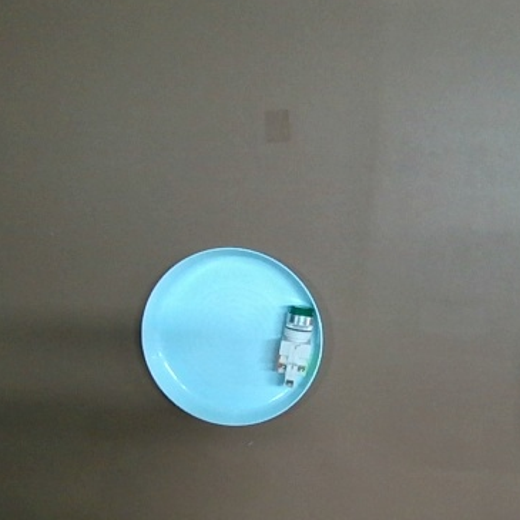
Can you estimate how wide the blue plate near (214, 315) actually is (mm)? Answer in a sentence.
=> The width of the blue plate near (214, 315) is 185 mm.
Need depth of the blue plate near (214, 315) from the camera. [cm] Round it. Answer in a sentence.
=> In camera coordinates, the blue plate near (214, 315) has a depth of 57 cm.
